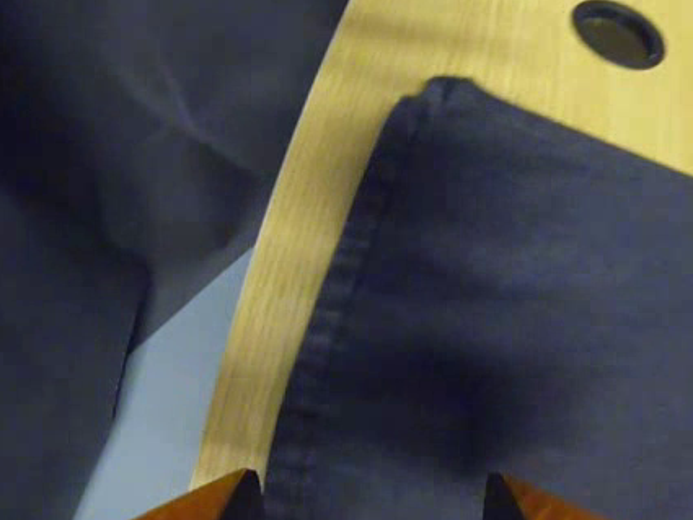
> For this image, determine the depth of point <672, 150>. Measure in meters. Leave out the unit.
0.228
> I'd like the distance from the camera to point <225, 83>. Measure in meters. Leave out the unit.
0.597
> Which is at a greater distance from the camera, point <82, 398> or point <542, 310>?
point <82, 398>
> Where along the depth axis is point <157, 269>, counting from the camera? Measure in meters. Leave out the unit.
0.878
